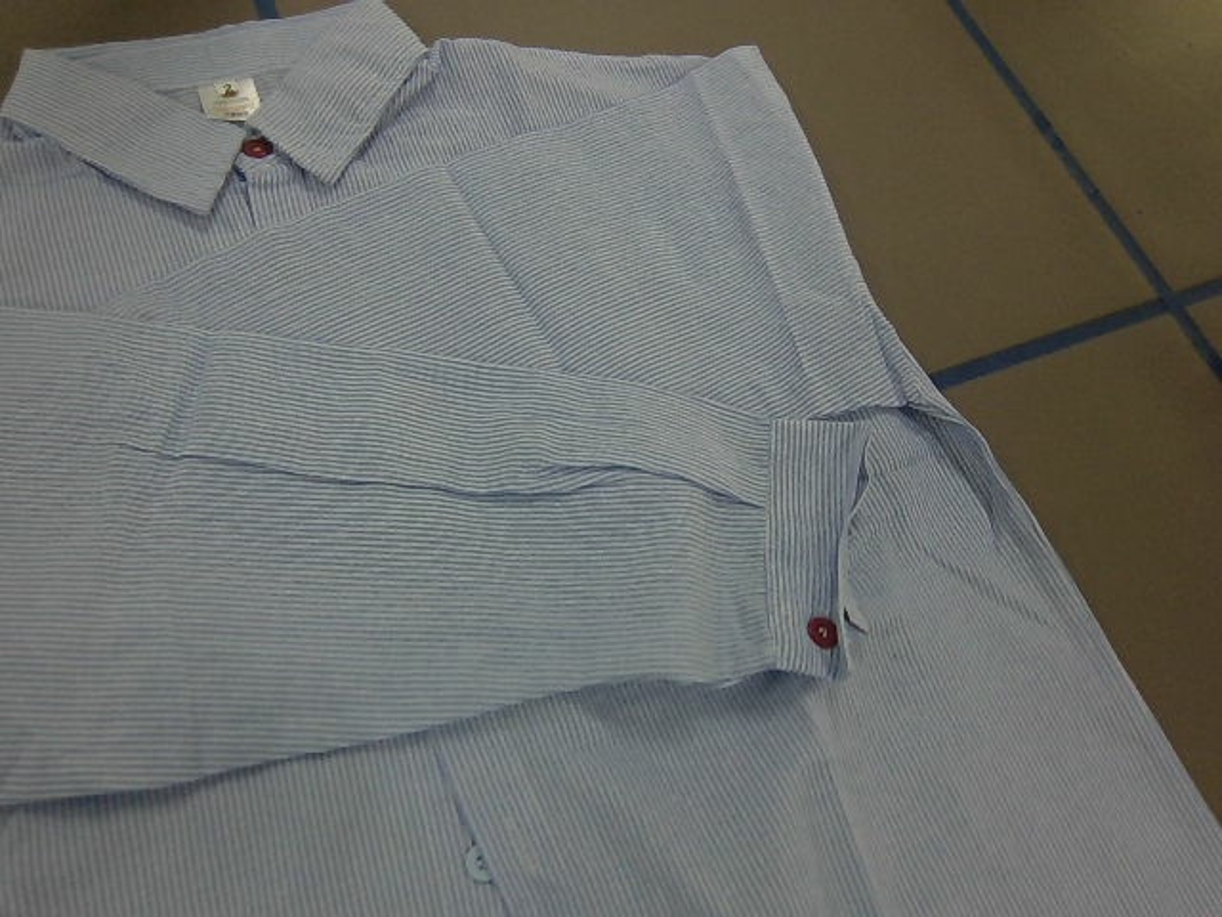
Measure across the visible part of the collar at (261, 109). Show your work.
Real span ≈ 15.4 cm
Edges: (55, 141), (398, 88)
Span in pixels = √((398 - 55)² + (141 - 88)²) = 347 px
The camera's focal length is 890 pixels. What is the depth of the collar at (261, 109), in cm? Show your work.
Depth = focal length × real span / span in pixels = 890 × 15.4 / 347 = 39.5 cm
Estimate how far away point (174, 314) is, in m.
0.371
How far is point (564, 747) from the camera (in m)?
0.322
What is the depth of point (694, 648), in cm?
33.4
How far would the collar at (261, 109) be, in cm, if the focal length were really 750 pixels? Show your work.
Depth = focal length × real span / span in pixels = 750 × 15.4 / 347 = 33.3 cm
